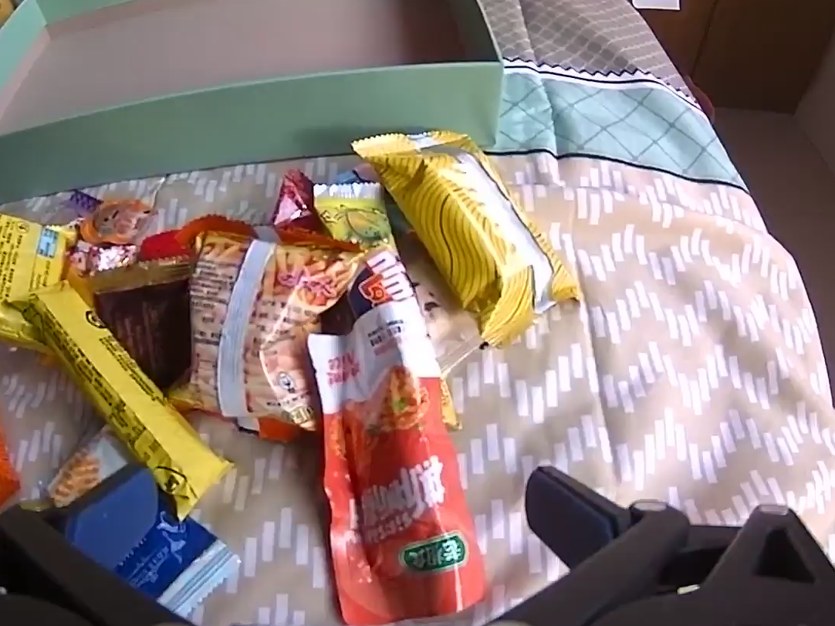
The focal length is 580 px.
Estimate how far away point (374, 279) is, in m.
0.238
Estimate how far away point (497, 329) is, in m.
0.234
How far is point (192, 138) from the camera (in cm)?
31.0
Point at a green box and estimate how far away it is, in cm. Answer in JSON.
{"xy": [310, 39], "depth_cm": 38.9}
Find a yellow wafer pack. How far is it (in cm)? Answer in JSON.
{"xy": [18, 255], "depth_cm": 26.5}
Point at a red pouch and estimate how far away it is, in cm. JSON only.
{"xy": [404, 551], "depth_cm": 20.1}
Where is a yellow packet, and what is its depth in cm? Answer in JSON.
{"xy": [503, 269], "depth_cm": 23.2}
